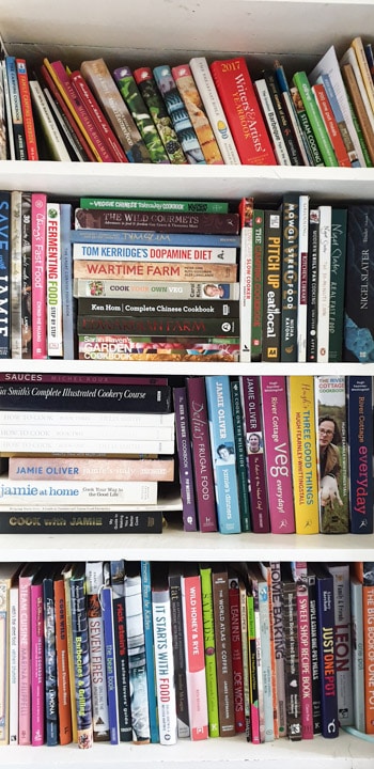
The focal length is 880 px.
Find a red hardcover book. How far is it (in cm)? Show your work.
Location: (243, 111)
Opposite edges: (224, 59), (261, 165)
Span in the image = sqrt((261 - 224)^2 + (165 - 59)^2) = 112 px
Real span ≈ 16.1 cm
Depth = focal length * real span / span in the image = 880 * 16.1 / 112 = 126.5 cm
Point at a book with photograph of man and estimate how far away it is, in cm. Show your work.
Location: (332, 454)
Opposite edges: (330, 375), (334, 533)
Span in the image = sqrt((334 - 330)^2 + (533 - 375)^2) = 158 px
Real span ≈ 23.5 cm
Depth = focal length * real span / span in the image = 880 * 23.5 / 158 = 130.9 cm
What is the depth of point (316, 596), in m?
1.290
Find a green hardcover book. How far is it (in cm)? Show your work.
Location: (208, 649)
Opposite edges: (202, 564), (215, 735)
Span in the image = sqrt((215 - 202)^2 + (735 - 564)^2) = 171 px
Real span ≈ 24.9 cm
Depth = focal length * real span / span in the image = 880 * 24.9 / 171 = 128.1 cm
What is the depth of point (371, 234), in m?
1.295
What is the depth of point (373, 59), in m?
1.270
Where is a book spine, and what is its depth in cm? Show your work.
Location: (96, 650)
Opposite edges: (92, 561), (100, 740)
Span in the image = sqrt((100 - 92)^2 + (740 - 561)^2) = 179 px
Real span ≈ 26.1 cm
Depth = focal length * real span / span in the image = 880 * 26.1 / 179 = 128.3 cm
